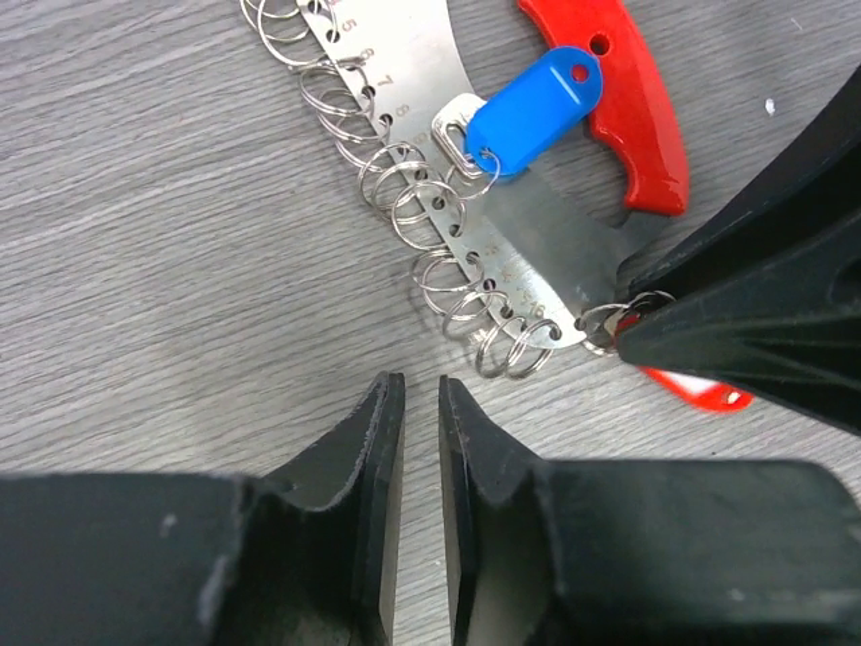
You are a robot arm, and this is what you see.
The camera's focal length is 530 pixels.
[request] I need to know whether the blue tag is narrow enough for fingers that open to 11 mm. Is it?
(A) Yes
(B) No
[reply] (B)
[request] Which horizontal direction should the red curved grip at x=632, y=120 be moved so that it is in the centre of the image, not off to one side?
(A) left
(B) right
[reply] (A)
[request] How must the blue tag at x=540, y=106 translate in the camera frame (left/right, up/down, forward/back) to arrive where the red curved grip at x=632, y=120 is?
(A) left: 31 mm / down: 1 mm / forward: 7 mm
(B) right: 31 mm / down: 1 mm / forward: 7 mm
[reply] (B)
